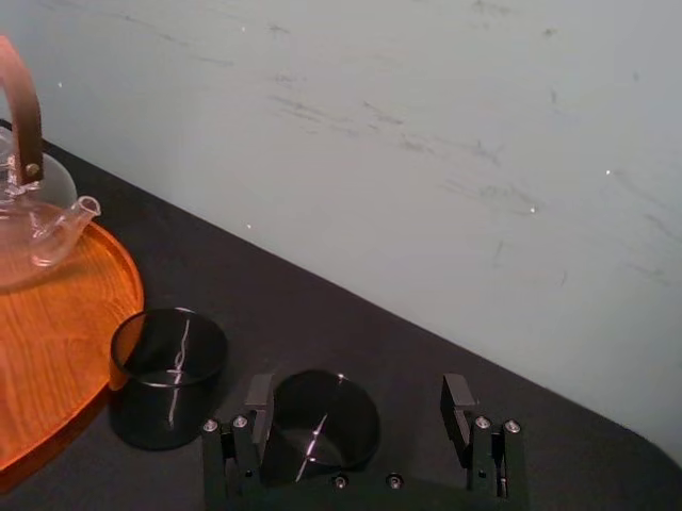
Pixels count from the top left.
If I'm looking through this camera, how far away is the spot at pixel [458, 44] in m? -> 0.342
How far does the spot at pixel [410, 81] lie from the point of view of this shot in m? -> 0.365
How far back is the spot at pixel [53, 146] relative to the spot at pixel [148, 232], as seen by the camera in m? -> 0.107
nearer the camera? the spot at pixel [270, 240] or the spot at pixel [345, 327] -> spot at pixel [345, 327]
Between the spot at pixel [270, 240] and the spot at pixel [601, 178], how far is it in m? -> 0.330
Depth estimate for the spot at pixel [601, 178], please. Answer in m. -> 0.340
